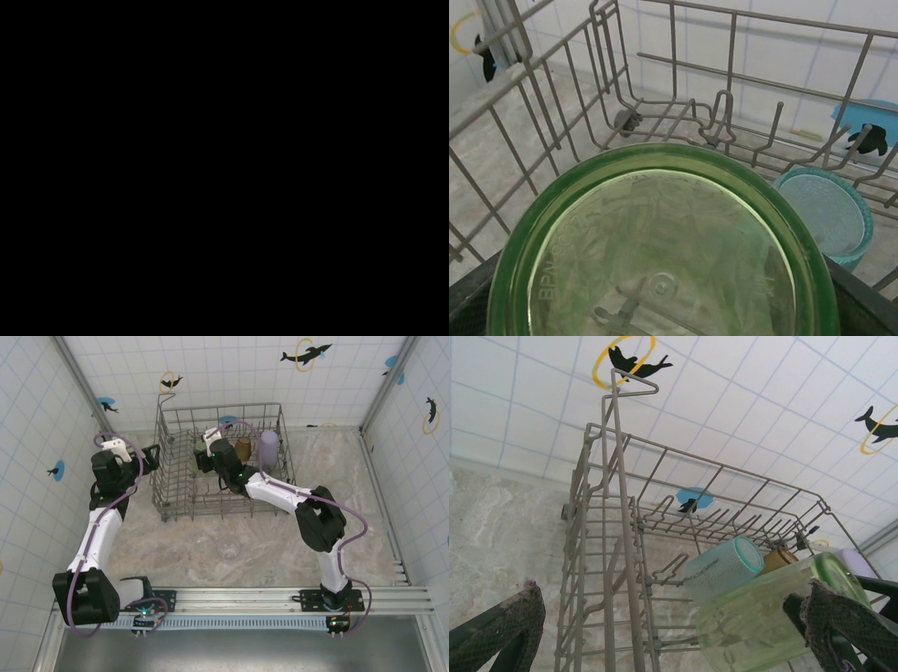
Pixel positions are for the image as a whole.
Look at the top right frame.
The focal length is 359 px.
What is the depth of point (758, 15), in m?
0.36
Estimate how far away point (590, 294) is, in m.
0.08
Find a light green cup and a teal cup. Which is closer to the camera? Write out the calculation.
Light green cup: at (660, 257), depth ≈ 8.3 cm
Teal cup: at (825, 216), depth ≈ 18.3 cm
Depths: 8.3 < 18.3
Closer to the camera: light green cup
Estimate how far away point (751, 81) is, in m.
0.44
